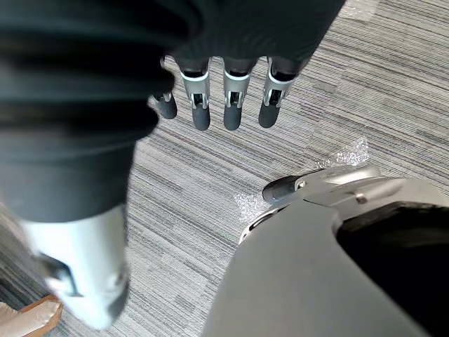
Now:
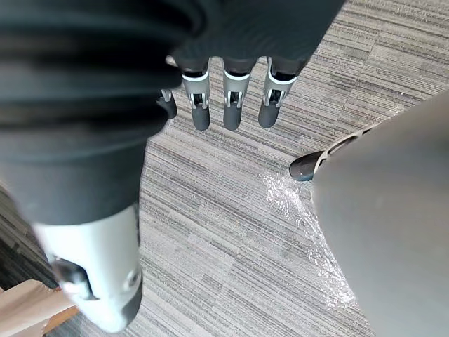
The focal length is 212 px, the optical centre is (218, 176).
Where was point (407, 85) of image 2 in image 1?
[370, 118]
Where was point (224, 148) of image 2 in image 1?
[200, 169]
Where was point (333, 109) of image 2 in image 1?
[302, 137]
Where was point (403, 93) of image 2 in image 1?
[366, 126]
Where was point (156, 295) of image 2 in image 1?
[128, 317]
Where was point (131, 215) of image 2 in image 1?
on the gripper
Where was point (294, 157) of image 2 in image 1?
[266, 181]
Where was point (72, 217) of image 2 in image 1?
on the gripper
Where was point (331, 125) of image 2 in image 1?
[300, 152]
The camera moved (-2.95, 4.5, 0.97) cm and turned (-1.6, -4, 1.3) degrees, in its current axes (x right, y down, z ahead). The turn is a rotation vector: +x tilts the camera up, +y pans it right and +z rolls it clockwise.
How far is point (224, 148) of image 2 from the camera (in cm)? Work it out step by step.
Same point in image 1: (200, 169)
Lens distortion: small
Corrected for the turn = (200, 169) rotated by (1.6, 4, -1.3) degrees = (215, 163)
Shift in y = 163 - 148 = 15 px
Pixels from centre = 163 - 176 = -13 px
Depth = (focal length × move down - pixels from centre × move ahead) / shift = (212 × 4.5 - (-13) × 0.97) / 15 = (954 - (-12.61)) / 15 = 966.61 / 15 = 64.4 cm
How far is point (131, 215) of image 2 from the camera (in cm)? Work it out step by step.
Same point in image 1: it moves with the camera, so can't triangulate
Depth ≈ 6.5 cm
